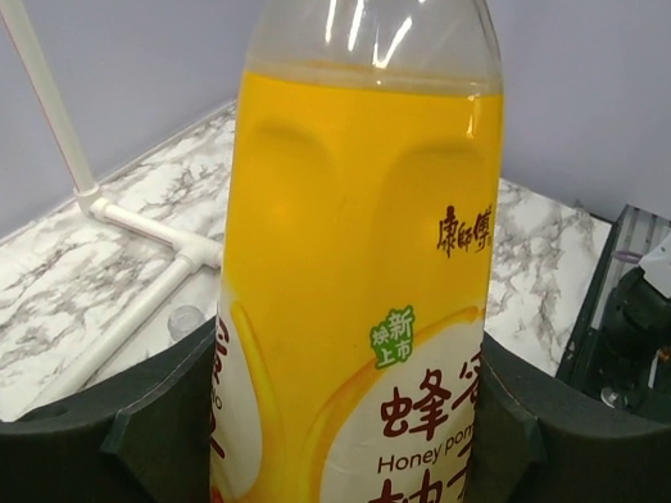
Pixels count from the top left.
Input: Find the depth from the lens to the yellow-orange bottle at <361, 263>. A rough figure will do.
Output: 8 centimeters
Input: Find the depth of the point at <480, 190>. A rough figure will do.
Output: 8 centimeters
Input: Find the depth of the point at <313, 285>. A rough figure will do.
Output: 8 centimeters
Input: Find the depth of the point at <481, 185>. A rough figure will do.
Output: 8 centimeters
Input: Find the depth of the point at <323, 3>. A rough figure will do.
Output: 8 centimeters
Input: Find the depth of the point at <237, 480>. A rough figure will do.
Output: 10 centimeters
